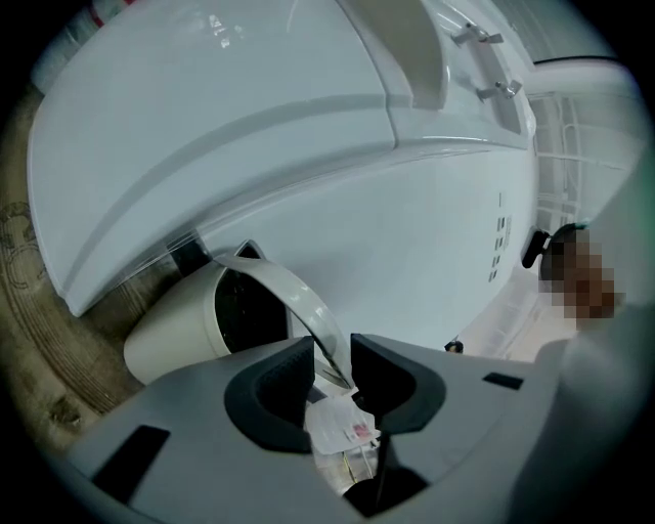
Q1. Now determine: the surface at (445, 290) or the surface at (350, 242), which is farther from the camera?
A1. Of the surface at (445, 290) and the surface at (350, 242), the one with the larger depth is the surface at (445, 290).

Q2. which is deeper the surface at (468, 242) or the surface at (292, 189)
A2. Of the two, the surface at (468, 242) and the surface at (292, 189), the farther is the surface at (468, 242).

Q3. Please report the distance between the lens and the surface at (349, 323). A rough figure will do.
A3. The depth of the surface at (349, 323) is 51 centimetres.

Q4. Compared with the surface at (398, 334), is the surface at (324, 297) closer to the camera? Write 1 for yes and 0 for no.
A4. 1

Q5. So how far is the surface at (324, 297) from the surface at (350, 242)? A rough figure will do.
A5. Going straight from the surface at (324, 297) to the surface at (350, 242) covers 18 centimetres.

